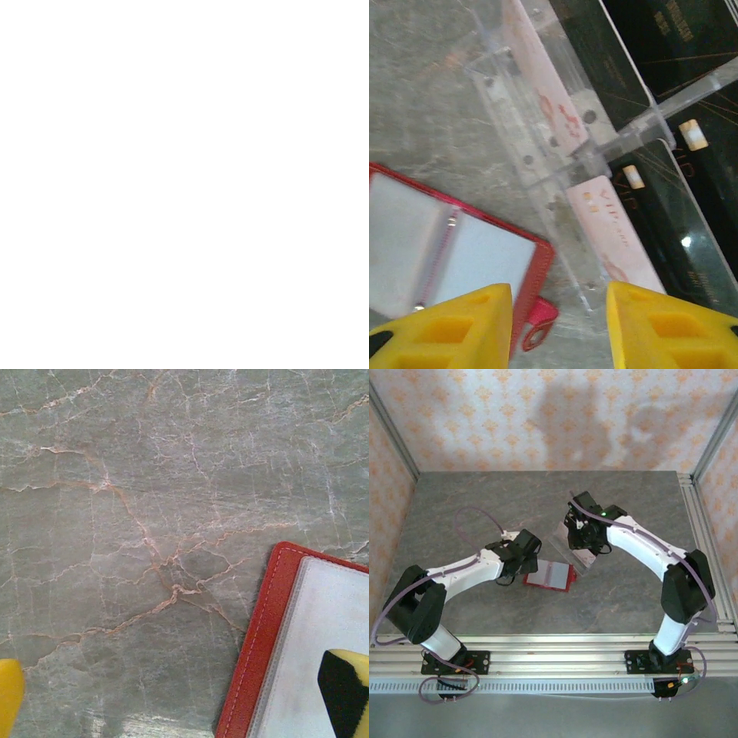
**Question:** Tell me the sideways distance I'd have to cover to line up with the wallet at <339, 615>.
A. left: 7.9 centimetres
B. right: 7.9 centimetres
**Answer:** B

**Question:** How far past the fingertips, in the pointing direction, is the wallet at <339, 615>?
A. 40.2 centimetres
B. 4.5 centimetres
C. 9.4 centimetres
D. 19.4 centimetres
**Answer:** B

